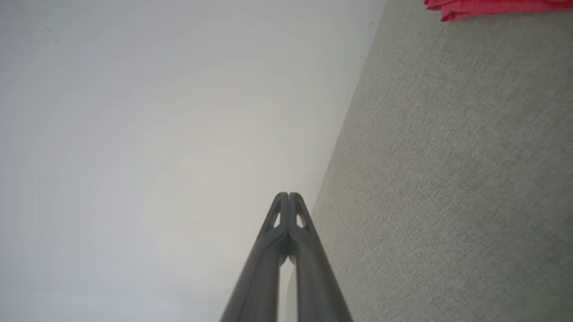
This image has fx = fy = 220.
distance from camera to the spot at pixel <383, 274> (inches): 8.4
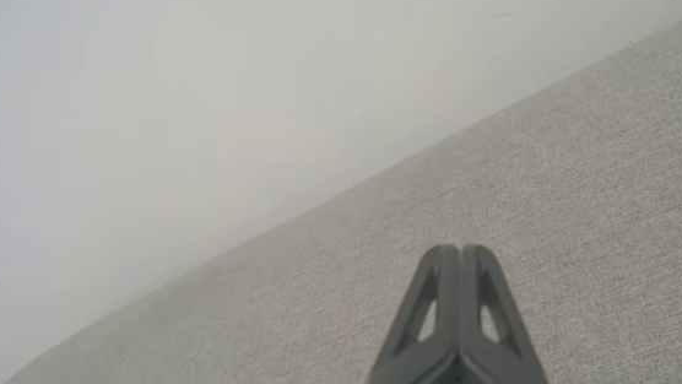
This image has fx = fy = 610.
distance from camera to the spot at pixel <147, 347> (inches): 19.7
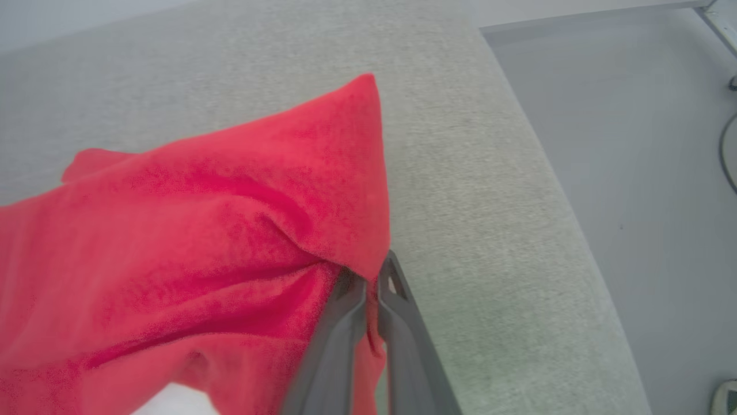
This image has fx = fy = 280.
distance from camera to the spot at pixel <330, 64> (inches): 8.9
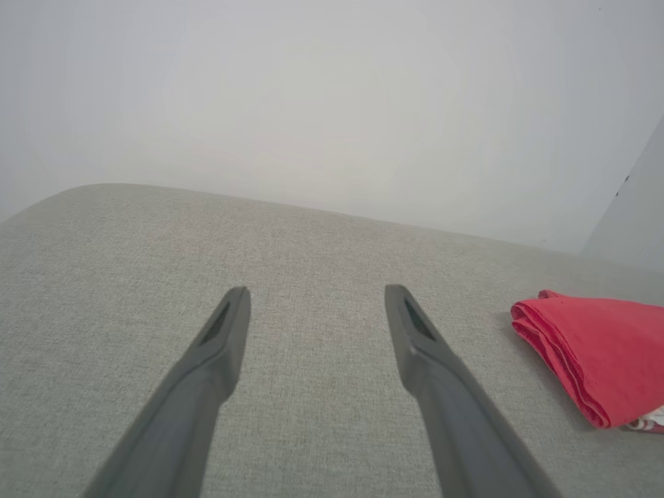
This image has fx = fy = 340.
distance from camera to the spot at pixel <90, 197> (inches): 17.6
